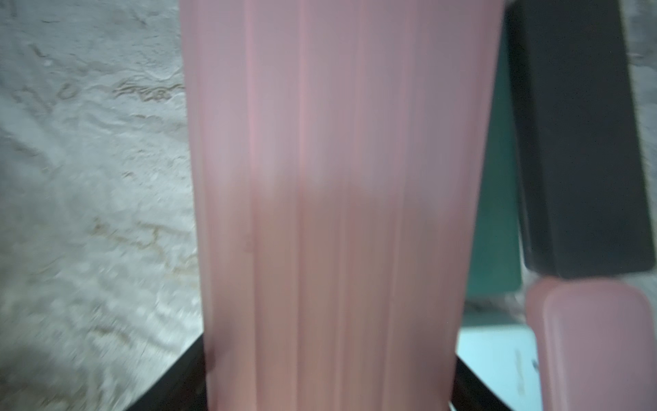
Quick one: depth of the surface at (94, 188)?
around 19.1 centimetres
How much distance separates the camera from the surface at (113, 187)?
around 19.1 centimetres
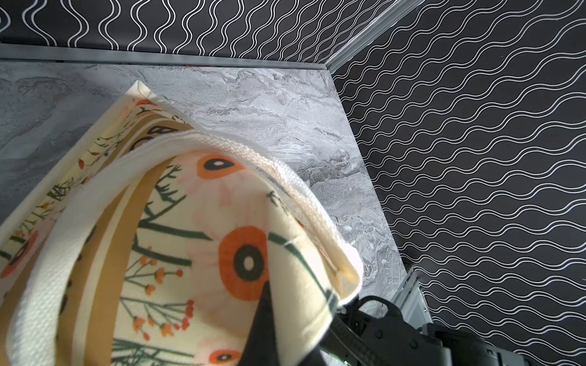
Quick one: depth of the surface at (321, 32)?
around 61.4 centimetres
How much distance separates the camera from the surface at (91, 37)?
around 34.5 centimetres
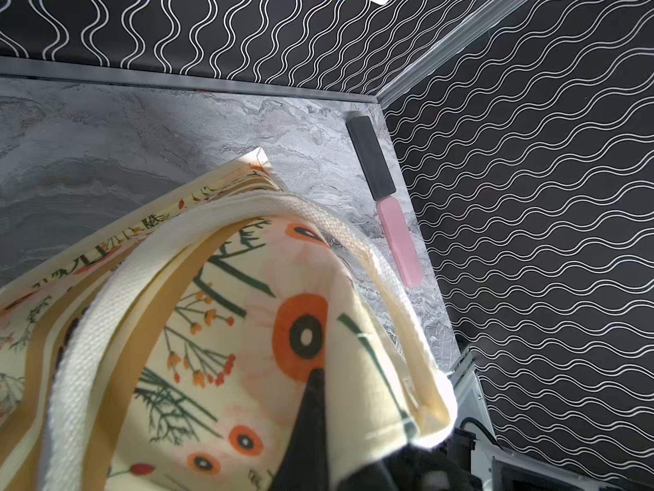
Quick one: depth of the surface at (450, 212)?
around 75.1 centimetres
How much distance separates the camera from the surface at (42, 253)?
around 31.3 centimetres
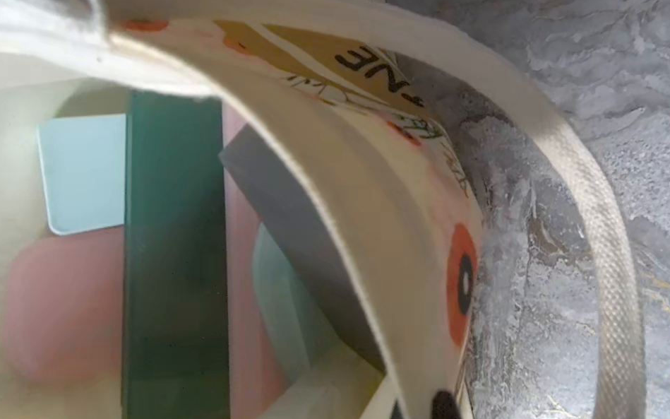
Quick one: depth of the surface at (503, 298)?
around 30.8 centimetres
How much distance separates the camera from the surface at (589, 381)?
around 27.3 centimetres
